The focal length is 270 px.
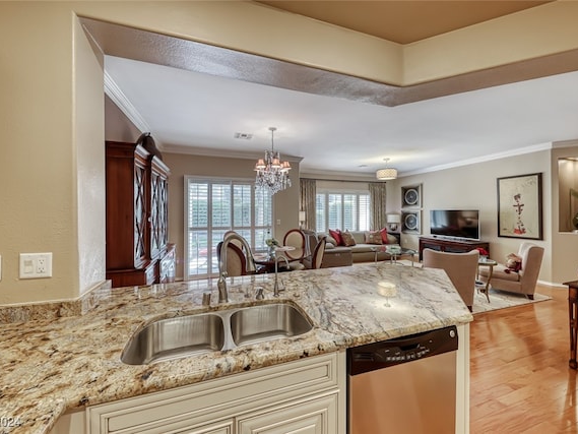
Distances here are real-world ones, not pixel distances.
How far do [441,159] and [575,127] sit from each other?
244 centimetres

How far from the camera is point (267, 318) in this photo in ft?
5.02

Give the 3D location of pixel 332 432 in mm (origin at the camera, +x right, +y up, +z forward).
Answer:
(176, -862, 1069)

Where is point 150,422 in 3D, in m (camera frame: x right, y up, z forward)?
(-0.43, -0.63, 0.82)

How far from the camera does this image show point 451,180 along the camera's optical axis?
6.76 m

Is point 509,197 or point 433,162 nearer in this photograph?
point 509,197

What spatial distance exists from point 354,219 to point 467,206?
3.11m

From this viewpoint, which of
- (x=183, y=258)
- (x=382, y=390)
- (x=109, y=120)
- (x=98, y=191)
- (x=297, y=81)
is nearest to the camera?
(x=382, y=390)

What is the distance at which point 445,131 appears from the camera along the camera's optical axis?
13.7 feet

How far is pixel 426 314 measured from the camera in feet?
4.32

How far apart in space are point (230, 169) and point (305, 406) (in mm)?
5043

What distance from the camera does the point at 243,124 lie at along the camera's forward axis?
381 centimetres

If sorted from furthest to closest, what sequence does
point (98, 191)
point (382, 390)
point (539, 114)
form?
point (539, 114), point (98, 191), point (382, 390)

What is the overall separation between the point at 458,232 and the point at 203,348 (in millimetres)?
6699

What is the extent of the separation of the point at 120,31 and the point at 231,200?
433 centimetres

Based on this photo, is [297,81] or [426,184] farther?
[426,184]

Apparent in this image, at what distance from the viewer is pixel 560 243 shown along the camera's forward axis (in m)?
4.75

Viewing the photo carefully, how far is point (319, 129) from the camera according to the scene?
4071mm

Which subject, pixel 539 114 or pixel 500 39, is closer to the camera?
pixel 500 39

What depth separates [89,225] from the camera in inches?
54.4

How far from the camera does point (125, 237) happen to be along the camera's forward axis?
229cm

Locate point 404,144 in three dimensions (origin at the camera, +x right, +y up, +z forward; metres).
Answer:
(2.16, 1.35, 4.98)

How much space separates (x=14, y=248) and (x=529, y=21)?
2921 millimetres
